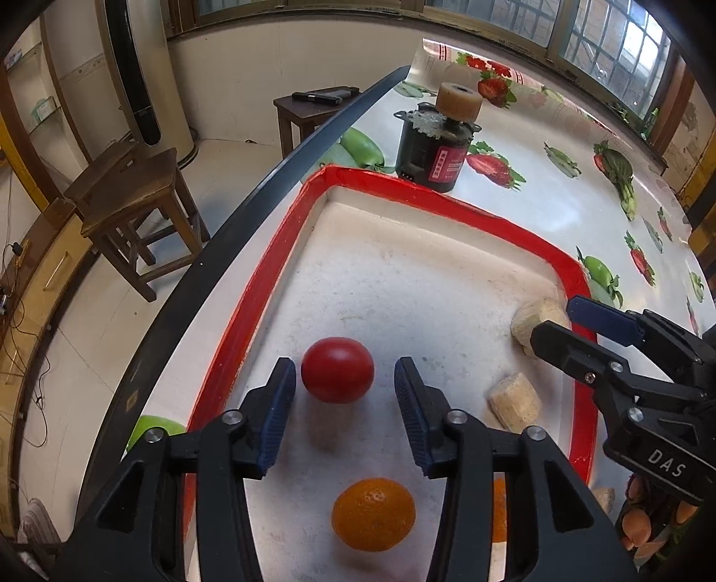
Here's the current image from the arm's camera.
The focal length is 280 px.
Input: Which object has the greater depth, the surface at (542, 415) or the surface at (128, 200)? Use a full sentence.
Output: Seen from the camera, of the surface at (542, 415) and the surface at (128, 200) the further one is the surface at (128, 200).
Input: Which object has the greater depth, the surface at (392, 130) or the surface at (171, 215)? Use a full sentence.
Output: Seen from the camera, of the surface at (392, 130) and the surface at (171, 215) the further one is the surface at (171, 215).
Input: Which object has the greater depth, the surface at (505, 106) or the surface at (347, 466)? Use a full sentence.
Output: Seen from the camera, of the surface at (505, 106) and the surface at (347, 466) the further one is the surface at (505, 106).
Input: From this vantage point, how far off is the surface at (470, 356)? Use a full sentence.
Output: By my estimate, the surface at (470, 356) is 14.0 centimetres from the camera.
Input: How much distance lies between the surface at (470, 356) and the surface at (542, 415), point to point? Use a full sentence.
Output: The estimated distance from the surface at (542, 415) to the surface at (470, 356) is 6.7 centimetres.
